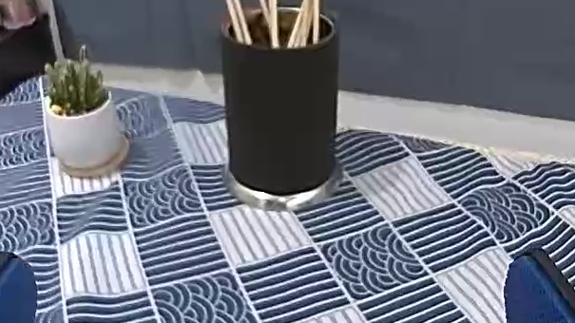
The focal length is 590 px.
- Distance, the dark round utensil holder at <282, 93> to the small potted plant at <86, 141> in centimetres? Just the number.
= 21.4
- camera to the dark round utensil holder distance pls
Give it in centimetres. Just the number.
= 48.6
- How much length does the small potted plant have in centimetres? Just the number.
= 12.3
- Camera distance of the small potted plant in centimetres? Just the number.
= 56.8
